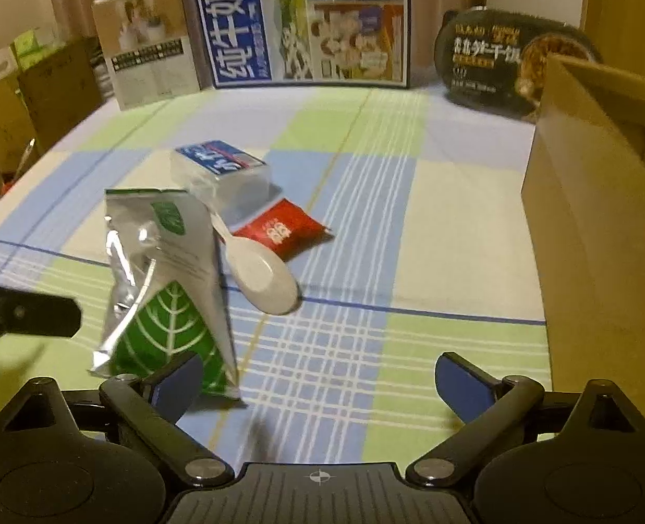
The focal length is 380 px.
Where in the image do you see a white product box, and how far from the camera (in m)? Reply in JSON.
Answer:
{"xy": [148, 43], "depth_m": 0.438}

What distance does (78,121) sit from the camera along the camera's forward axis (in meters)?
1.04

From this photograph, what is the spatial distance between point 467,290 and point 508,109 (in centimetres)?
27.6

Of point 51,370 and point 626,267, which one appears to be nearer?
point 626,267

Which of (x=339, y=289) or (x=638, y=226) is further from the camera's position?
(x=339, y=289)

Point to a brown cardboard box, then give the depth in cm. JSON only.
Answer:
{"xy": [633, 236], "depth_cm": 11.1}

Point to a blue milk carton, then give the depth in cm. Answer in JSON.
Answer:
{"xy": [305, 7], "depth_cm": 40.0}

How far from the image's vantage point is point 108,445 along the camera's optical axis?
2.23 inches

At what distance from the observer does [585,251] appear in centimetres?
15.8

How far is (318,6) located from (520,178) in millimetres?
306

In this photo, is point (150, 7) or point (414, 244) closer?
point (414, 244)

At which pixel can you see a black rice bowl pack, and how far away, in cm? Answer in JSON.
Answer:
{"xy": [503, 59], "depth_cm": 36.3}

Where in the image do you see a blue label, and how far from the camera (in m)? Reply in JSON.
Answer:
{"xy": [220, 168], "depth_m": 0.283}

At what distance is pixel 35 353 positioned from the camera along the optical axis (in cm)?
21.9

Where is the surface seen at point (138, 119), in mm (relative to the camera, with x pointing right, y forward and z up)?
(-251, 469, 196)

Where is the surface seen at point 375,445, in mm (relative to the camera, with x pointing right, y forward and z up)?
(26, 174, -89)

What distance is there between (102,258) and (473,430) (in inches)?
11.90

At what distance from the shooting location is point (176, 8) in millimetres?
413

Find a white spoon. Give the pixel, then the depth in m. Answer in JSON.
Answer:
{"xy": [263, 275], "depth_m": 0.236}

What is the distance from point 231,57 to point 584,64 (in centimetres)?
42.9

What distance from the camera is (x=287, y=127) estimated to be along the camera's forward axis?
0.40m

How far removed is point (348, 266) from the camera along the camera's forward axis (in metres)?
0.26

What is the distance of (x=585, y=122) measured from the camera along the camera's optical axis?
0.16 meters
